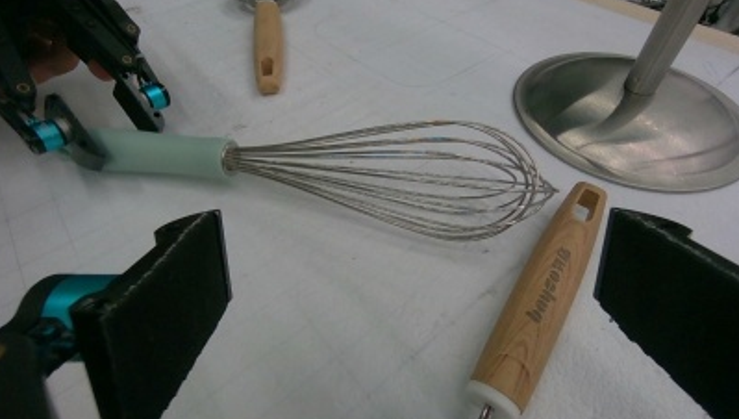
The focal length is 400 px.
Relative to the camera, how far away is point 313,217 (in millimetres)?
214

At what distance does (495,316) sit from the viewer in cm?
17.5

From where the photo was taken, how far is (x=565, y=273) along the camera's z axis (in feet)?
0.54

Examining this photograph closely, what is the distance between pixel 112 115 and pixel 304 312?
0.21m

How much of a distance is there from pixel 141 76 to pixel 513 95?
242 millimetres

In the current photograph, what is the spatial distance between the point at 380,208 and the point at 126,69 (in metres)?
0.17

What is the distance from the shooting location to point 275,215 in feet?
0.71

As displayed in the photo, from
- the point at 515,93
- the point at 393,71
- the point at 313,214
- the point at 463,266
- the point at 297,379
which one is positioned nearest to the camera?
the point at 297,379

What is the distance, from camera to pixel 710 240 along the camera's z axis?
197 millimetres

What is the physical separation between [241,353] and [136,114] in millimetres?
166

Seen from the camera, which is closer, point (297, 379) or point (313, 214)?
point (297, 379)

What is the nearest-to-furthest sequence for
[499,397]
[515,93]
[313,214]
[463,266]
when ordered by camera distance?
1. [499,397]
2. [463,266]
3. [313,214]
4. [515,93]

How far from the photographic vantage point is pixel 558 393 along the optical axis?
153 mm

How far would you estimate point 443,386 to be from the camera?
0.513 ft

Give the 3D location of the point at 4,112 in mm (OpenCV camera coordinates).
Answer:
(-181, -48, 198)

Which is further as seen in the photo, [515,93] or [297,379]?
[515,93]

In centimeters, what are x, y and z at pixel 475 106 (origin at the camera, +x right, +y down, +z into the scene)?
(7.2, -7.0, 27.5)

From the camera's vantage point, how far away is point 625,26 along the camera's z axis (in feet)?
1.13

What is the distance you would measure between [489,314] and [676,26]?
0.19 m

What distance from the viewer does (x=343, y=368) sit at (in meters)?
0.16

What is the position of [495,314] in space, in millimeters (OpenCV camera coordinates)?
(55, 46, 176)

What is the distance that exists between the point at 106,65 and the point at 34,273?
4.94 inches

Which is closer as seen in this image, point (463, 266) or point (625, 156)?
point (463, 266)
